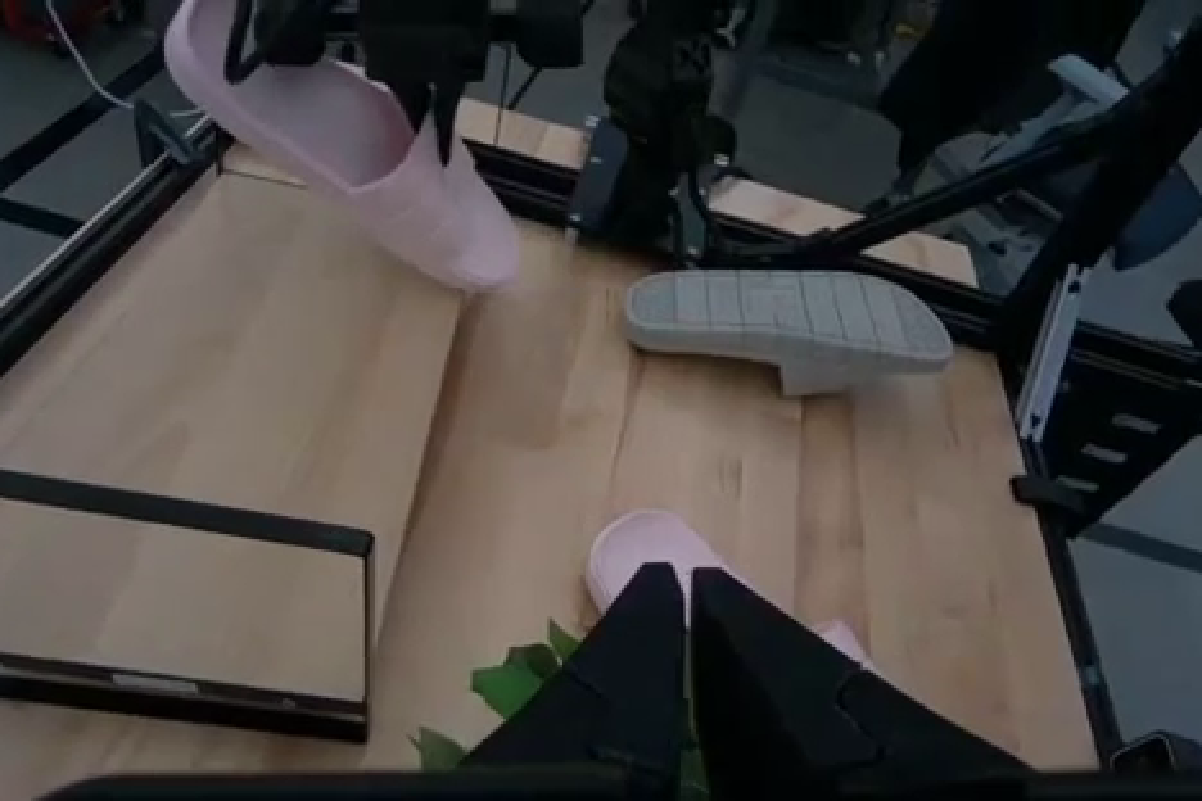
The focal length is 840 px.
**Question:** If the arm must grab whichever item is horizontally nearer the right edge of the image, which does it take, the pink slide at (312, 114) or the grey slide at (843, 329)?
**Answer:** The grey slide.

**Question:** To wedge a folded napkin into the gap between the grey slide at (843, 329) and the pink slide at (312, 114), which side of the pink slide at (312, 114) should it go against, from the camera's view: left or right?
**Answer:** Right.

